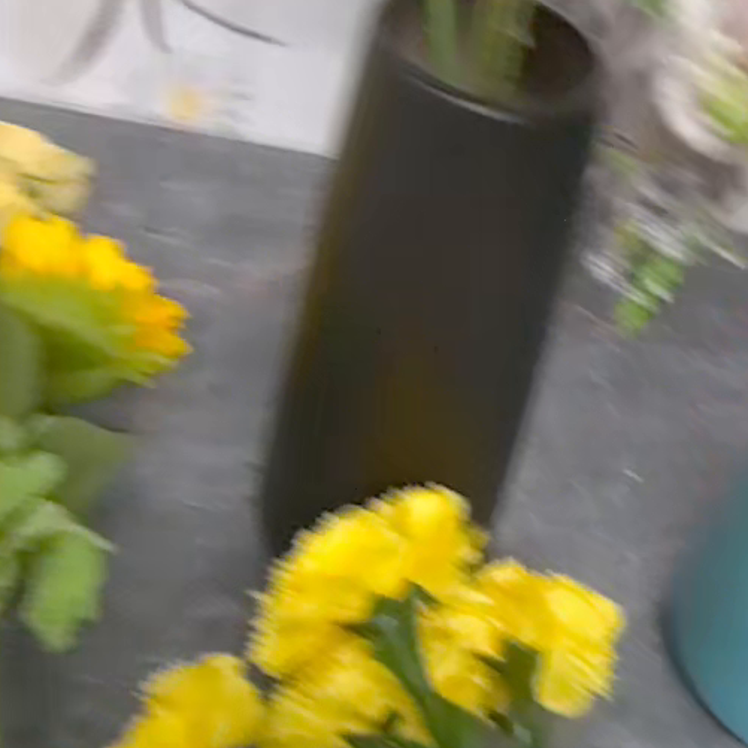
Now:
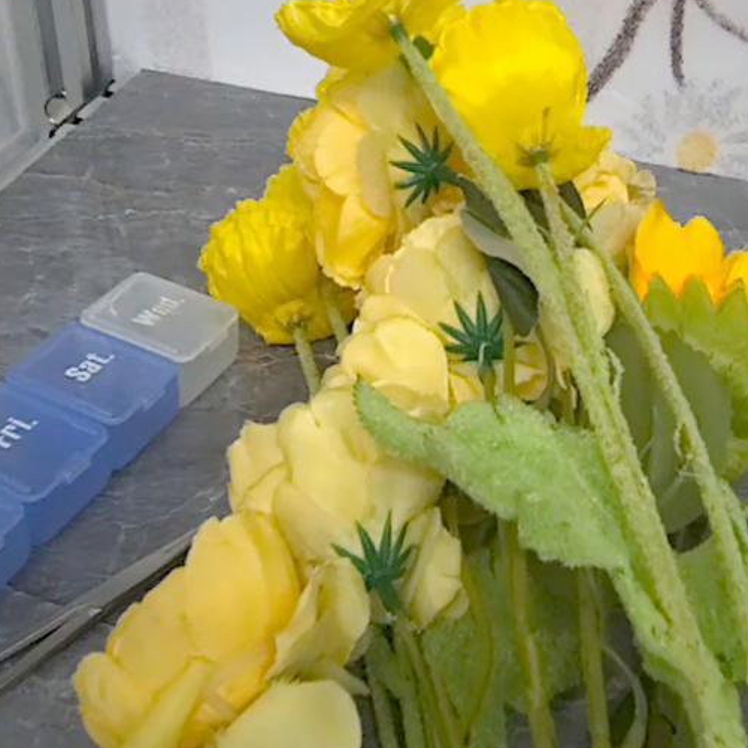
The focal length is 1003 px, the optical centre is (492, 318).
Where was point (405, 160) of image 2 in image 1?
out of view
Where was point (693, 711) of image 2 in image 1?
out of view
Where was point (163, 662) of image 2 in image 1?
out of view
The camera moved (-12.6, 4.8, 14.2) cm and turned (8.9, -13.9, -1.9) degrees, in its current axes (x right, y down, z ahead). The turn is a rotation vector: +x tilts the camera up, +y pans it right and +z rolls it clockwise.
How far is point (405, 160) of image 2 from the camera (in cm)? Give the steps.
Match in image 1: out of view, so can't triangulate
Estimated depth ~ 25.3 cm
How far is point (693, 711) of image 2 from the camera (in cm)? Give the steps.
Match in image 1: out of view, so can't triangulate
Estimated depth ~ 16.7 cm
